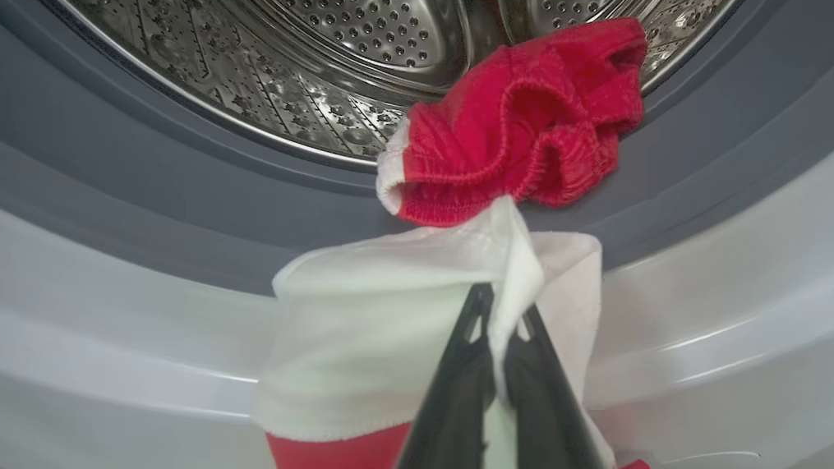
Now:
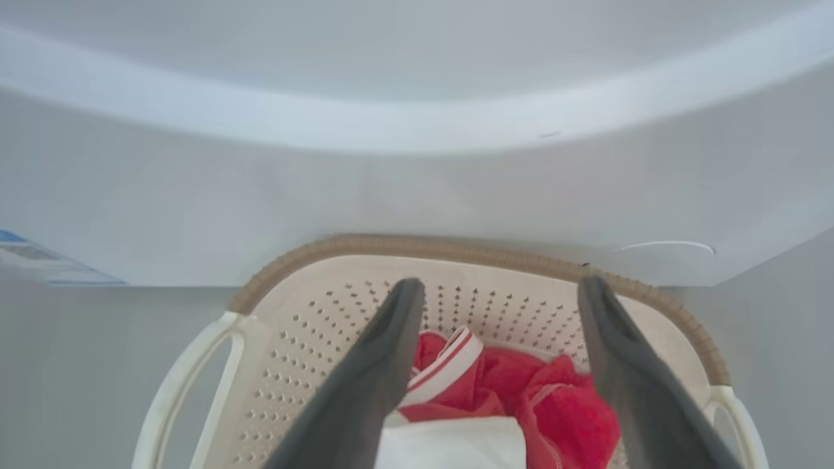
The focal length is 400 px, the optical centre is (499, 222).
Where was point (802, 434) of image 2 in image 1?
out of view
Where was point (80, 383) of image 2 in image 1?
out of view
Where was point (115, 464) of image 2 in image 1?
out of view
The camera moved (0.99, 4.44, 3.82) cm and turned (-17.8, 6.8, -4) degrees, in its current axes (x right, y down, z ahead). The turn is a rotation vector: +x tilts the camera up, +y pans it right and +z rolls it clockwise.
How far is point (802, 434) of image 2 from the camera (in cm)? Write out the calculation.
Same point in image 1: out of view, so can't triangulate
Estimated depth ≈ 37.1 cm
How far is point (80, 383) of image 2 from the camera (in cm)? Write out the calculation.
Same point in image 1: out of view, so can't triangulate
Estimated depth ≈ 31.0 cm
